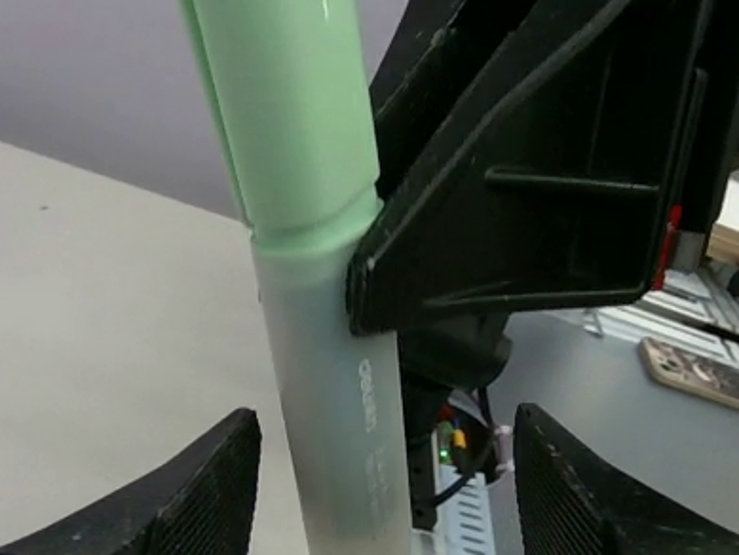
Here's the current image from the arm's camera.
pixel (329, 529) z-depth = 13 cm
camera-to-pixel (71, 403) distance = 50 cm
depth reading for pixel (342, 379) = 11 cm
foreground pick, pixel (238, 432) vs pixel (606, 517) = pixel (606, 517)
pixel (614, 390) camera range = 76 cm
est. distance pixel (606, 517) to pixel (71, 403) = 47 cm
